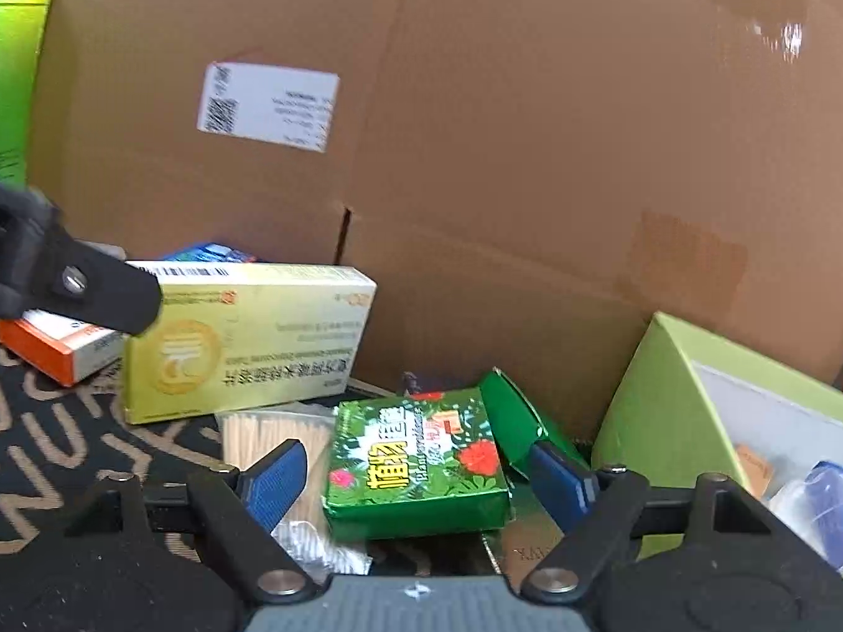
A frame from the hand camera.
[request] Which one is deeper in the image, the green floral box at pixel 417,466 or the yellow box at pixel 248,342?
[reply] yellow box
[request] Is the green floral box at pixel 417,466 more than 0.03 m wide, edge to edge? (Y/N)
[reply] Y
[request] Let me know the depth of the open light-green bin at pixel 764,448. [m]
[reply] 0.231
